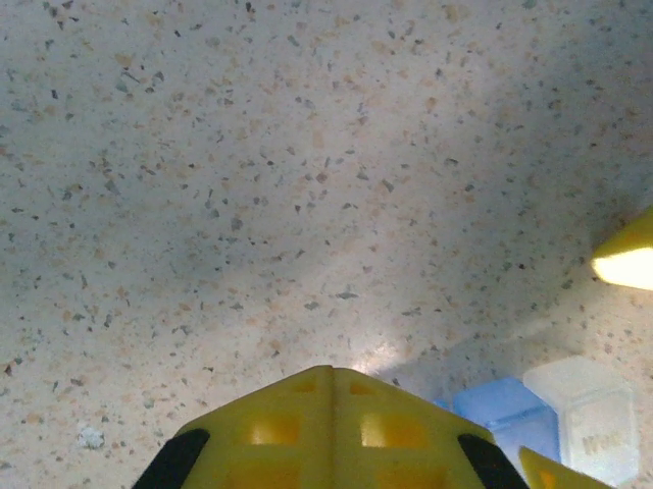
Operator: From the camera, how far is the surface at column 247, row 80?
A: 239 mm B: 112 mm
Robot: B
Operator: I'd like the distance from the camera to the surface at column 14, row 307.
A: 52 mm B: 246 mm C: 114 mm
Robot: C
Operator: Which sits further from the lens, the surface at column 206, row 469 or the surface at column 282, row 222?
A: the surface at column 282, row 222 B: the surface at column 206, row 469
Robot: A
Operator: Estimate how far the surface at column 76, row 403 lies from the surface at column 247, row 80 in the physical scene.
A: 78 mm B: 111 mm
Robot: B
Operator: Need depth of the surface at column 76, row 403 from the camera.
A: 14 mm B: 122 mm C: 29 mm D: 60 mm
Robot: B
